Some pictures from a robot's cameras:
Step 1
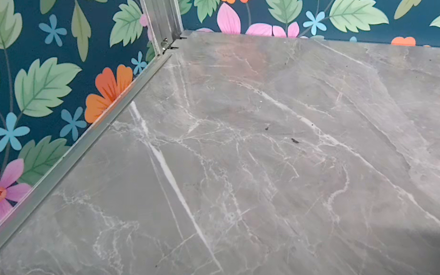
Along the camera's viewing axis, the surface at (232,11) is 474 millimetres out.
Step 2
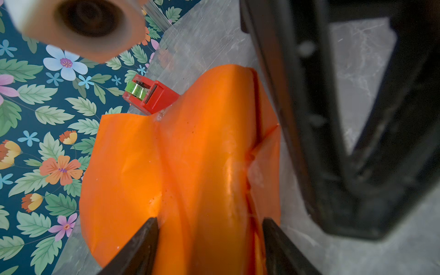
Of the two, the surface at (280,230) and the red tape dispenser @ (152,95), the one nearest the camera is the surface at (280,230).
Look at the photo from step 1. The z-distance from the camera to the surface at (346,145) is 261 millimetres.
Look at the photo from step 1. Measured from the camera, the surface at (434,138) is 248 millimetres away.
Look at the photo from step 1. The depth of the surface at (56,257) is 239 millimetres.
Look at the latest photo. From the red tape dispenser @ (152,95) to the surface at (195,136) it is 174 millimetres.
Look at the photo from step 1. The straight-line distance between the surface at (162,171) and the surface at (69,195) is 69 millimetres.
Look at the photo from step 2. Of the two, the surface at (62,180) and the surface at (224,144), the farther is the surface at (62,180).
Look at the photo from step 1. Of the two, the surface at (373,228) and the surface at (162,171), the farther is the surface at (162,171).
